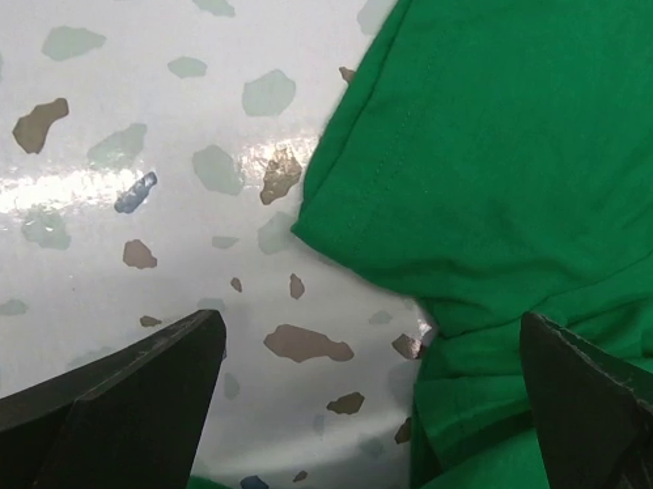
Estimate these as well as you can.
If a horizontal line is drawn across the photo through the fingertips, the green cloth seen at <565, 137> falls above it.
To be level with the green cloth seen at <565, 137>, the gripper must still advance 0.082 meters.
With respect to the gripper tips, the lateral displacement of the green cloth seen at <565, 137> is 0.074 meters to the right.
